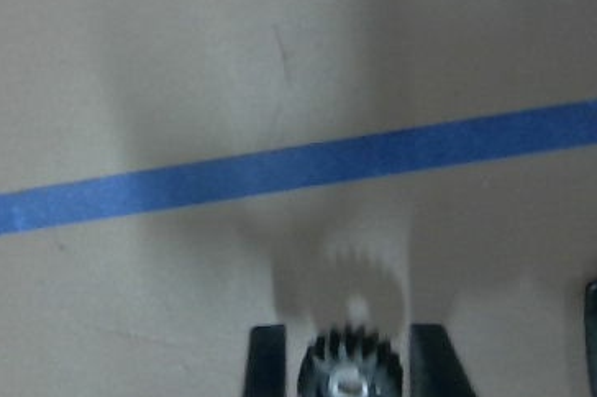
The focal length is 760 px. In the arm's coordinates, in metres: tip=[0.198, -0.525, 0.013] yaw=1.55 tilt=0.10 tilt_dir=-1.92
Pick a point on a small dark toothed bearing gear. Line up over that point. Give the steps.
Small dark toothed bearing gear: pixel (351, 374)
Going straight down, the gripper lands at: (347, 369)
Error right in the picture ≈ 0.001 m
Error up in the picture ≈ -0.001 m
Picture right, in the arm's axes = (cos(yaw), sin(yaw)) = (cos(1.55), sin(1.55)) = (0.021, 1.000)
Picture up, in the arm's axes = (-sin(yaw), cos(yaw)) = (-1.000, 0.021)
Move = error right × picture right + error up × picture up = 0.001 × (0.021, 1.000) + (-0.001) × (-1.000, 0.021) = (0.001, 0.001) m
Target = tip + move = (0.198, -0.525) + (0.001, 0.001) = (0.199, -0.524) m
Length of the move = √(0.001² + 0.001²) = 0.001 m
Already lined up (within 0.02 m)? 0.001 < 0.02, so yes
